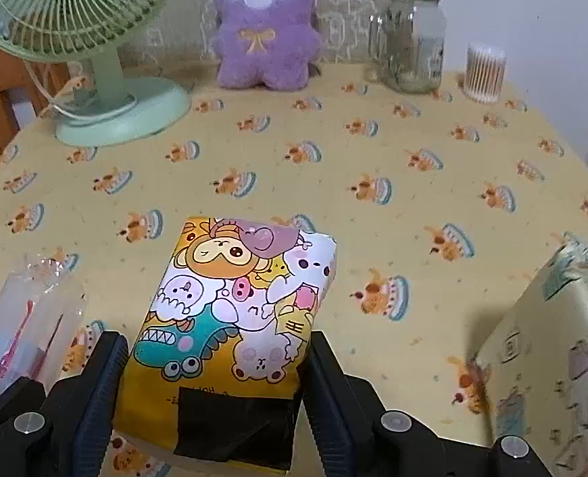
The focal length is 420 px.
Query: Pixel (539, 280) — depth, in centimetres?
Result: About 15.5 cm.
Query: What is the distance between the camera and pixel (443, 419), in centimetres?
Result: About 19.4 cm.
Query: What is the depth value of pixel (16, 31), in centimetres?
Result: About 27.6 cm.
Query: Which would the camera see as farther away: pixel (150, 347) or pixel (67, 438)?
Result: Pixel (150, 347).
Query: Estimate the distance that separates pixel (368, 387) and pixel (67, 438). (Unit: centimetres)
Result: About 6.8 cm.
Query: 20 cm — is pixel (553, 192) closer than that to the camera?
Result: No.
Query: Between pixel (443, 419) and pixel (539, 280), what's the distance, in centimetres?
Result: About 8.8 cm.
